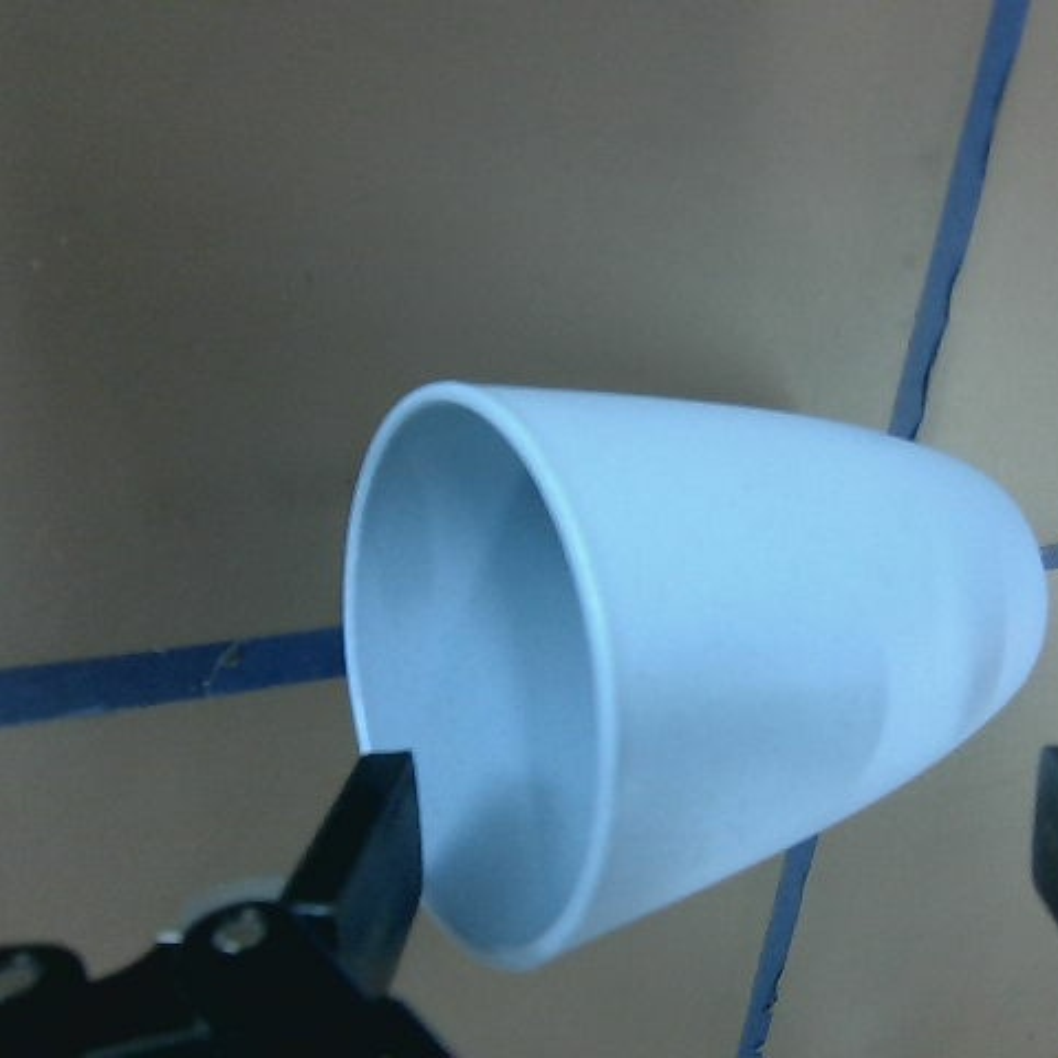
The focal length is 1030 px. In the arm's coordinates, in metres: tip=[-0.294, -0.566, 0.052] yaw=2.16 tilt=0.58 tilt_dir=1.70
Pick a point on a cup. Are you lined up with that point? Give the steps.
Cup: pixel (660, 633)
Going straight down, the gripper lands at: (725, 775)
Gap right in the picture ≈ -0.021 m
Gap up in the picture ≈ 0.042 m
Picture right, in the arm's axes = (cos(yaw), sin(yaw)) = (cos(2.16), sin(2.16)) = (-0.556, 0.831)
Picture up, in the arm's axes = (-sin(yaw), cos(yaw)) = (-0.831, -0.556)
Move = gap right × picture right + gap up × picture up = -0.021 × (-0.556, 0.831) + 0.042 × (-0.831, -0.556) = (-0.023, -0.041) m
New position = tip + move = (-0.294, -0.566) + (-0.023, -0.041) = (-0.317, -0.607) m
Length of the move = √((-0.023)² + (-0.041)²) = 0.047 m
Lined up (within 0.02 m)? 0.047 ≥ 0.02, so no
